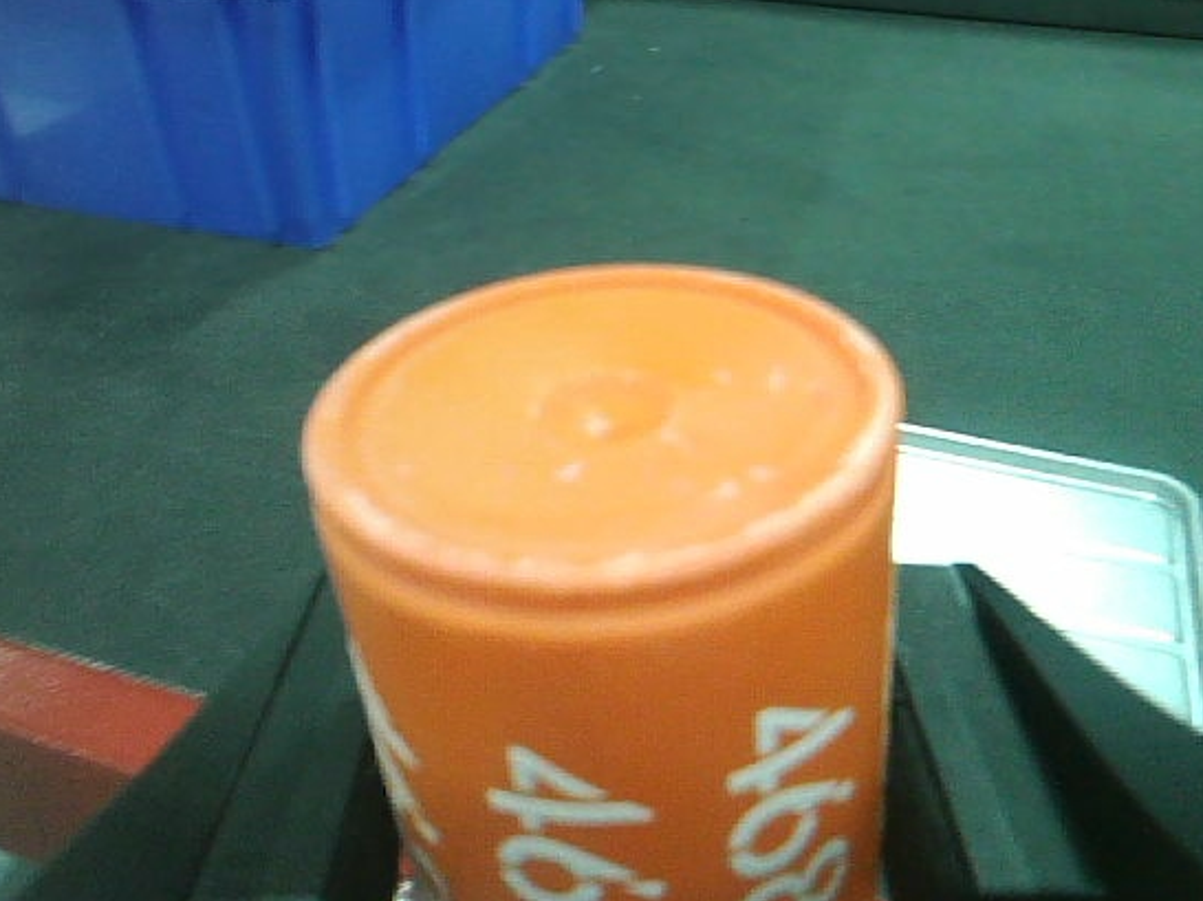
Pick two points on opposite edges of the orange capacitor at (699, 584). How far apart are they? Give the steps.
Real size ~ 4.1 cm
Edge pixels: (336, 584), (895, 584)
Size in the image = 895 - 336 = 559 px
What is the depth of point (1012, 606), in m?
0.097
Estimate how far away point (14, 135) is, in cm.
68.4
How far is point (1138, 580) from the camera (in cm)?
42.9
